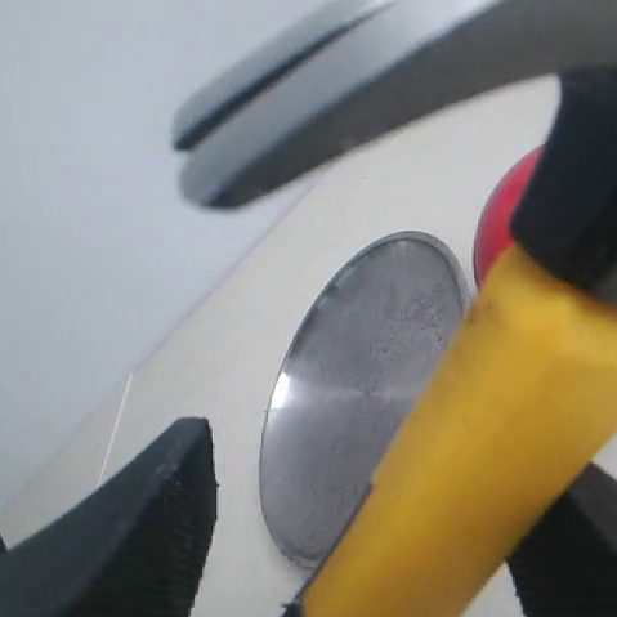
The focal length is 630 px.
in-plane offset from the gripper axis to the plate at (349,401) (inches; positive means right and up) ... 0.1, -5.2
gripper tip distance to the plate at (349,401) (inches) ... 10.9
